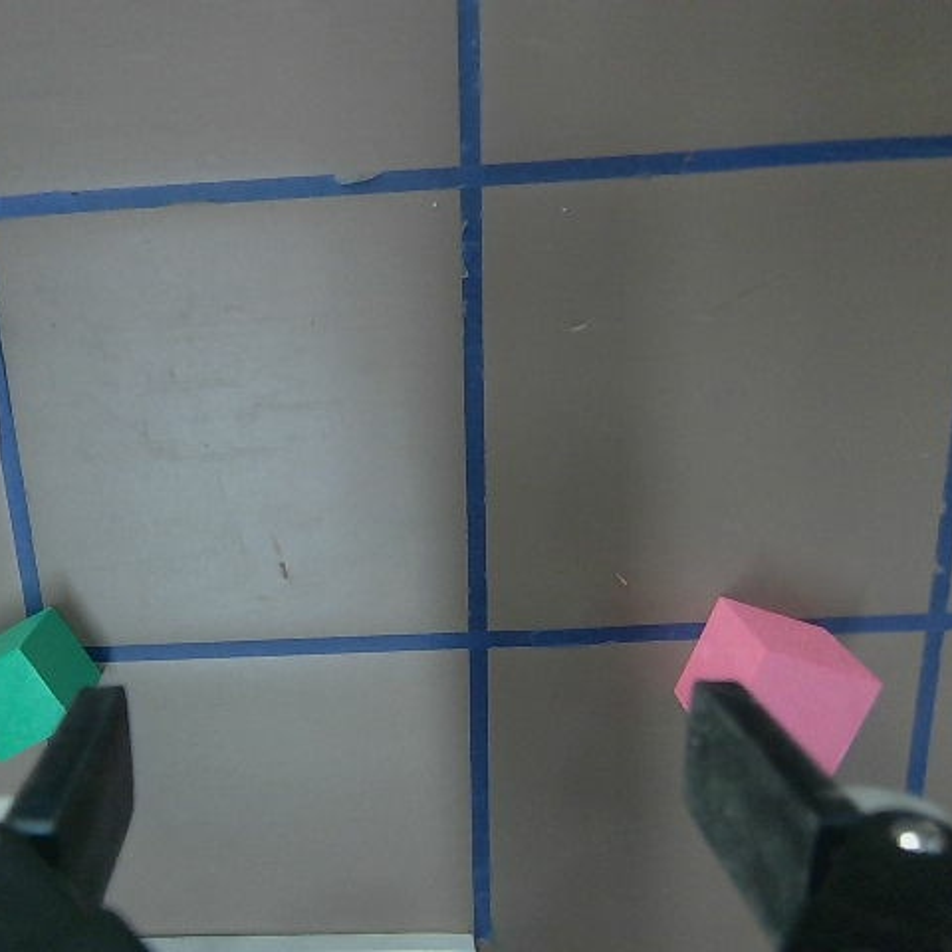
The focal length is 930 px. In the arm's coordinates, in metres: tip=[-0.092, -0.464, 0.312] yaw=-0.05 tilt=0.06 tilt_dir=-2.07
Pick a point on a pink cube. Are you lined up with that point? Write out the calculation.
Pink cube: at (804, 675)
Where the gripper would land: (394, 389)
Error right in the image ≈ 0.188 m
Error up in the image ≈ -0.125 m
Image right, in the arm's axes = (cos(yaw), sin(yaw)) = (cos(-0.05), sin(-0.05)) = (0.999, -0.050)
Image up, in the arm's axes = (-sin(yaw), cos(yaw)) = (0.050, 0.999)
Move = error right × image right + error up × image up = 0.188 × (0.999, -0.050) + (-0.125) × (0.050, 0.999) = (0.182, -0.134) m
New position = tip + move = (-0.092, -0.464) + (0.182, -0.134) = (0.090, -0.598) m
Distance to move = √(0.182² + (-0.134)²) = 0.226 m
Lined up (within 0.02 m)? 0.226 ≥ 0.02, so no
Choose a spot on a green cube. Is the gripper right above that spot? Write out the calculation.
Green cube: at (14, 693)
Where the gripper would land: (394, 389)
Error right in the image ≈ -0.187 m
Error up in the image ≈ -0.141 m
Image right, in the arm's axes = (cos(yaw), sin(yaw)) = (cos(-0.05), sin(-0.05)) = (0.999, -0.050)
Image up, in the arm's axes = (-sin(yaw), cos(yaw)) = (0.050, 0.999)
Move = error right × image right + error up × image up = -0.187 × (0.999, -0.050) + (-0.141) × (0.050, 0.999) = (-0.194, -0.132) m
New position = tip + move = (-0.092, -0.464) + (-0.194, -0.132) = (-0.286, -0.596) m
Distance to move = √((-0.194)² + (-0.132)²) = 0.235 m
Lined up (within 0.02 m)? 0.235 ≥ 0.02, so no
